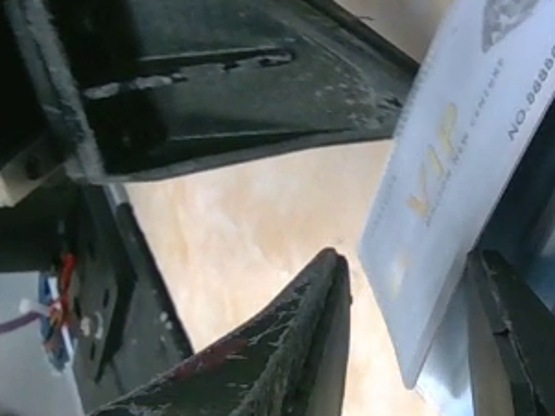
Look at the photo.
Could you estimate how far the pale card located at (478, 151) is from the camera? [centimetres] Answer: 14.1 centimetres
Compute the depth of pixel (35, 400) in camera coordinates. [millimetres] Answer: 574 millimetres
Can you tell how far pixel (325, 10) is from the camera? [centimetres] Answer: 18.6 centimetres
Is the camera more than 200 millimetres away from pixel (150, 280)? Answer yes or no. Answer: yes
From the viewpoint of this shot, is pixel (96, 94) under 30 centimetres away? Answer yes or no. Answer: yes
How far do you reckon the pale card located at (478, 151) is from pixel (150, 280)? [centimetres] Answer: 26.4 centimetres
